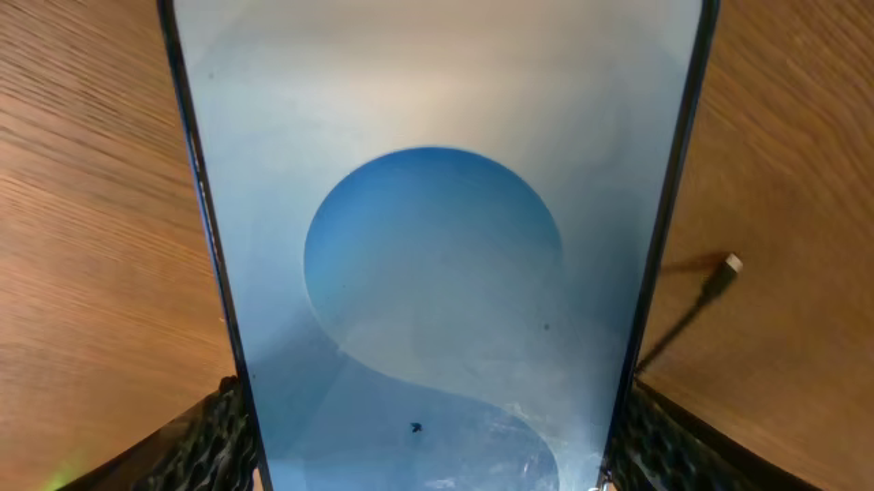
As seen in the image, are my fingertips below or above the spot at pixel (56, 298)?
Below.
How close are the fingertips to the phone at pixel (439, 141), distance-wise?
Roughly 5.7 centimetres.
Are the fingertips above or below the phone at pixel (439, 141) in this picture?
Below.
